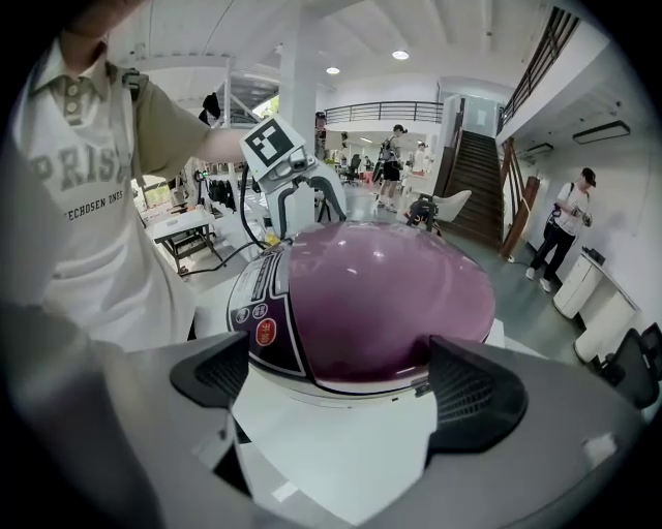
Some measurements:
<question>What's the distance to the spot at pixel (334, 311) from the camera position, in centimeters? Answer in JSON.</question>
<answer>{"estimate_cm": 11.1}</answer>
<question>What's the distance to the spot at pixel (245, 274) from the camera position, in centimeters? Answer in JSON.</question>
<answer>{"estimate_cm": 18.8}</answer>
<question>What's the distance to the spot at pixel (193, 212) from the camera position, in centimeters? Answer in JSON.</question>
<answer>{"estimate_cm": 132.5}</answer>
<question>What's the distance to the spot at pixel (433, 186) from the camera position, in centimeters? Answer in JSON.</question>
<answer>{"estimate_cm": 210.5}</answer>
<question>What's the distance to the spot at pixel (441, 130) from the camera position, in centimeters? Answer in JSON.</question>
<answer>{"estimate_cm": 163.3}</answer>
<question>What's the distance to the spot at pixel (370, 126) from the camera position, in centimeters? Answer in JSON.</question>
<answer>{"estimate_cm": 501.4}</answer>
